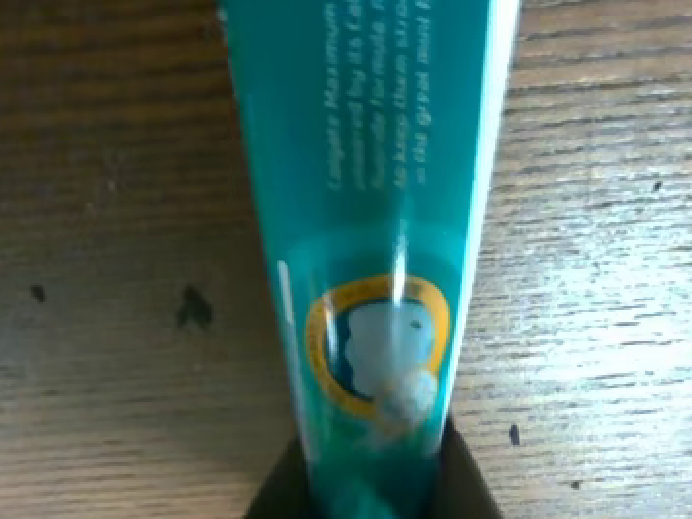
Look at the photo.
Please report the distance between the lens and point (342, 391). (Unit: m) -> About 0.071 m.
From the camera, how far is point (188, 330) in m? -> About 0.085 m.
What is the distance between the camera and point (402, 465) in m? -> About 0.075 m.
